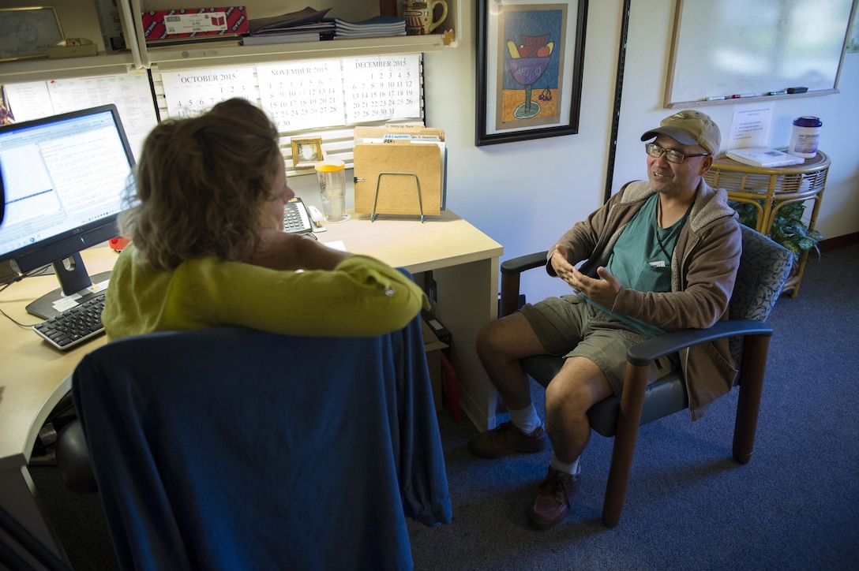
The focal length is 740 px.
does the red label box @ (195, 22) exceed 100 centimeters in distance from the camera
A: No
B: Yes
B
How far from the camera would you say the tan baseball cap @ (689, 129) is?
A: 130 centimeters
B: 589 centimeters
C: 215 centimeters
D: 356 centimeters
C
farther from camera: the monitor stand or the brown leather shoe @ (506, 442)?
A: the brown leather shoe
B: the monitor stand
A
